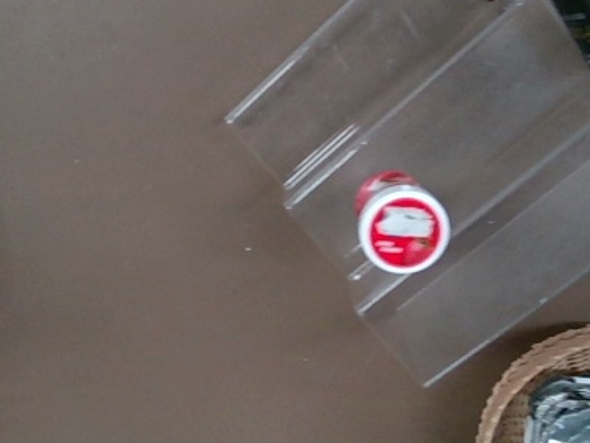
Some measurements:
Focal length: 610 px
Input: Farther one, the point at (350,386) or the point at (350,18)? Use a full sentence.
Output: From the camera's viewpoint, the farther of the point at (350,386) and the point at (350,18) is the point at (350,386).
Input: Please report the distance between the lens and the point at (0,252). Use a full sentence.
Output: The point at (0,252) lies at roughly 57.4 centimeters from the camera.
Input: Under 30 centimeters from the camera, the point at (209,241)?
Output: No
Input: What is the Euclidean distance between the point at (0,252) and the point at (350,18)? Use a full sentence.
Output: Measured point to point, the point at (0,252) and the point at (350,18) are 38.7 centimeters apart.
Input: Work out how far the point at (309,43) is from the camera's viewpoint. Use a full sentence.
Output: The camera is separated from the point at (309,43) by 52.0 centimeters.
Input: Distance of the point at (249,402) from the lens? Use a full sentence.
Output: The range from the camera to the point at (249,402) is 60.3 centimeters.
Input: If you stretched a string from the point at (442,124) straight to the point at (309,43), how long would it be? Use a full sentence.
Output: The point at (309,43) lies at a distance from the point at (442,124) of about 13.1 centimeters.
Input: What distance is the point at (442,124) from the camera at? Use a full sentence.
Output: The camera is separated from the point at (442,124) by 52.9 centimeters.
